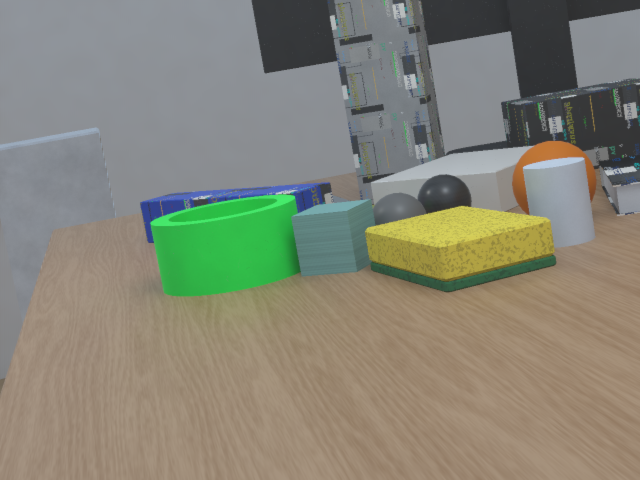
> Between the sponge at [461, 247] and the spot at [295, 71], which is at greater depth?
spot at [295, 71]
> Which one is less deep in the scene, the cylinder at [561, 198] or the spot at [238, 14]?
cylinder at [561, 198]
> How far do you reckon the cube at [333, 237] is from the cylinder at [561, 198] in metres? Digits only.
0.148
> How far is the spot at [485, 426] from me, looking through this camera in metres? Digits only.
0.469
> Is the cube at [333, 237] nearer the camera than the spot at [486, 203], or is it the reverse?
cube at [333, 237]
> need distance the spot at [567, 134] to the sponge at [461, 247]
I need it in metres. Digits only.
0.415
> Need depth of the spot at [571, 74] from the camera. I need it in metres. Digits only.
1.231
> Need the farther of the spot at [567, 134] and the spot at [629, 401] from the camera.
spot at [567, 134]
